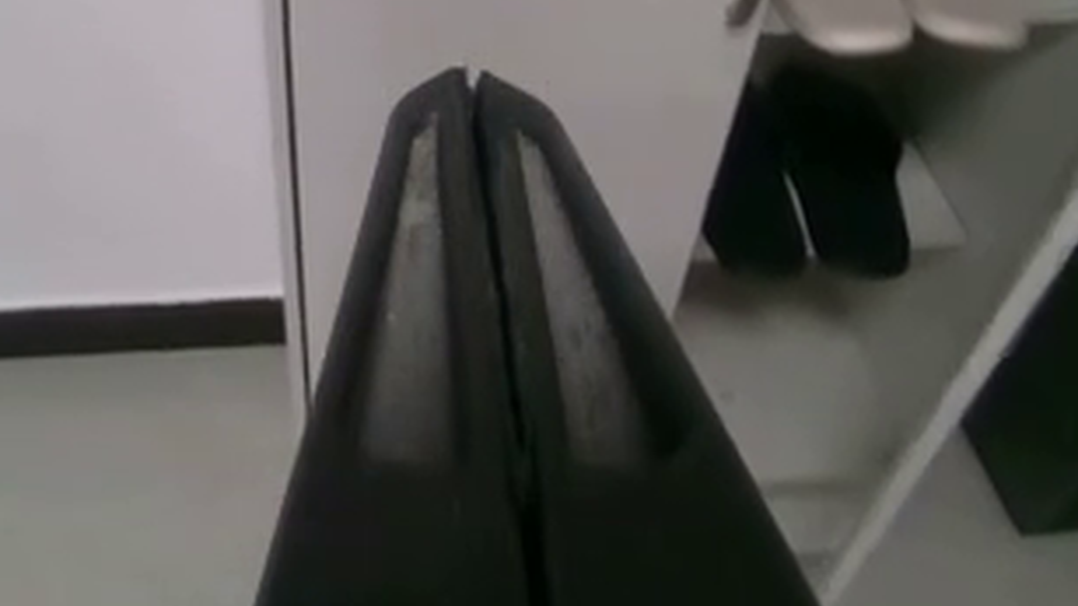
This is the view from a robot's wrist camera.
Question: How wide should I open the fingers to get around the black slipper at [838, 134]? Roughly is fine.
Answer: 10 centimetres

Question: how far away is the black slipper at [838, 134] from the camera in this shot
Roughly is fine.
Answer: 102 centimetres

